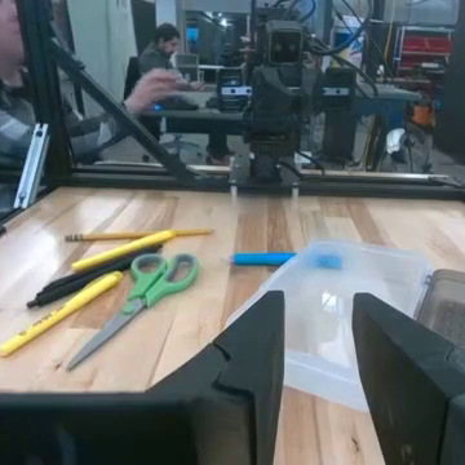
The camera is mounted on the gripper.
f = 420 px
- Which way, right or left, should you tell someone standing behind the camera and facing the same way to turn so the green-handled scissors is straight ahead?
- left
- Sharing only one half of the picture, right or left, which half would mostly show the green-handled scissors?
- left
